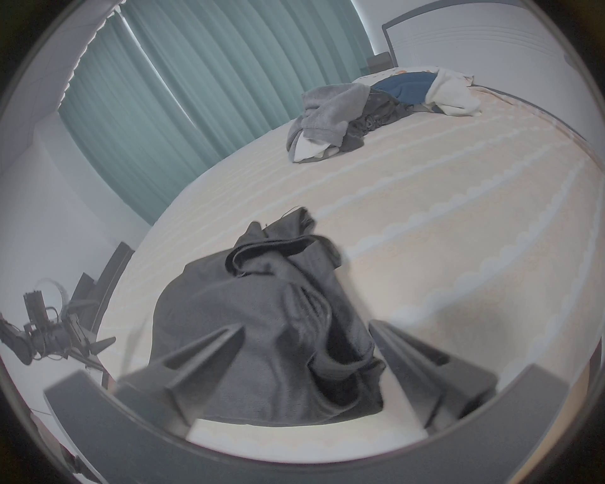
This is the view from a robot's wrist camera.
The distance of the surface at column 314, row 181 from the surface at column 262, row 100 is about 141.2cm.
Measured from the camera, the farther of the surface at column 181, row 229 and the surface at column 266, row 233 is the surface at column 181, row 229.
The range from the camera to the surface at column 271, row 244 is 15.6cm.
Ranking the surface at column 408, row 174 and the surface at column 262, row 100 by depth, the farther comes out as the surface at column 262, row 100.
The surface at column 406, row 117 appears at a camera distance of 31.0cm.
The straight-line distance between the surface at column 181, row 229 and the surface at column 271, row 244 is 47.5cm.
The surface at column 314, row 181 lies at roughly 26.7cm from the camera.
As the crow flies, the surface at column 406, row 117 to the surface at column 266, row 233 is 45.3cm.
